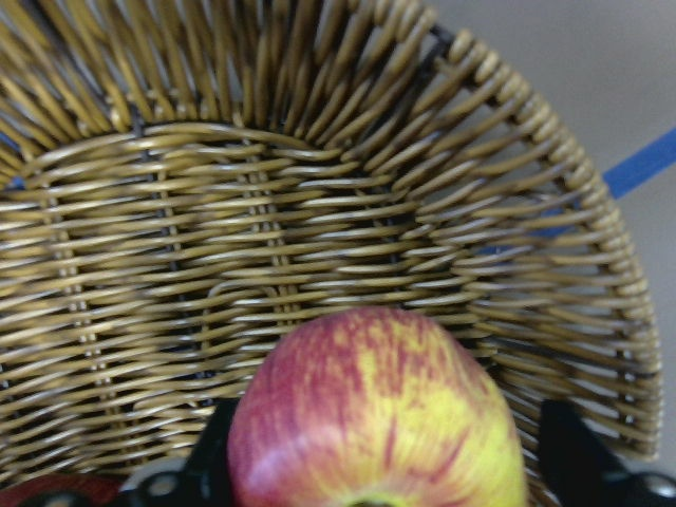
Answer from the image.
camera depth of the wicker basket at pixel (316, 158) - 0.172 m
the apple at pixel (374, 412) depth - 0.104 m
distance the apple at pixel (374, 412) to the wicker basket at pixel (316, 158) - 0.096 m
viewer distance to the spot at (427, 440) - 0.103 m
